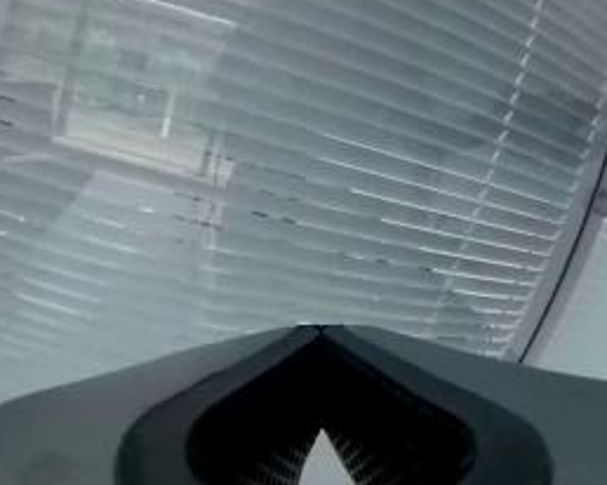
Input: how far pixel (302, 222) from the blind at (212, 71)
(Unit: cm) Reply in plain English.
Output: 15.2 centimeters or so.
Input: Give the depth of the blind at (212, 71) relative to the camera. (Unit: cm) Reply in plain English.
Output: It's about 25.5 centimeters away.
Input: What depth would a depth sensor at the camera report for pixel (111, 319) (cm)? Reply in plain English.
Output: Somewhere near 32.9 centimeters.
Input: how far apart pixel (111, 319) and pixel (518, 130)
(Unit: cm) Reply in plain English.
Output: 45.5 centimeters
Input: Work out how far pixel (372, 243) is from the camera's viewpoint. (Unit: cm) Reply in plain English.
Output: Pixel (372, 243) sits about 34.4 centimeters away.
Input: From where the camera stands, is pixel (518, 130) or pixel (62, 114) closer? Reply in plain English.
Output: Pixel (62, 114) is closest.
